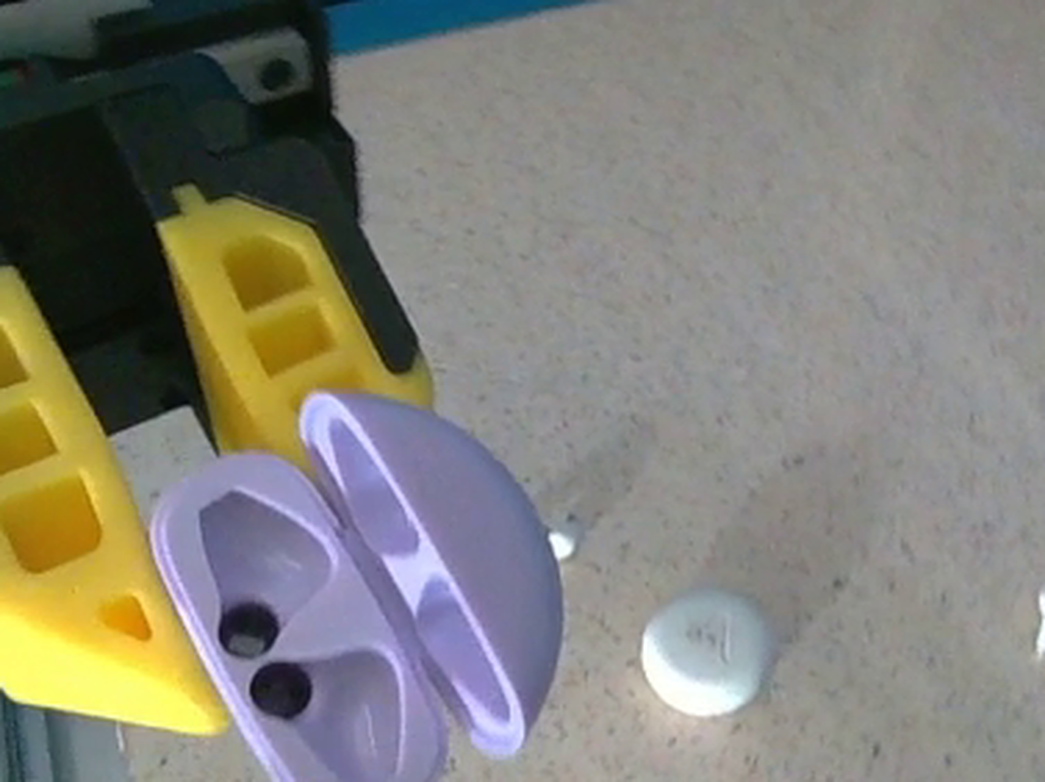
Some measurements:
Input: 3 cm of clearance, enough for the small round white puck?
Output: No
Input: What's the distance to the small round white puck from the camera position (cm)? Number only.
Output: 40.1
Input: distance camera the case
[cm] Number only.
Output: 12.8
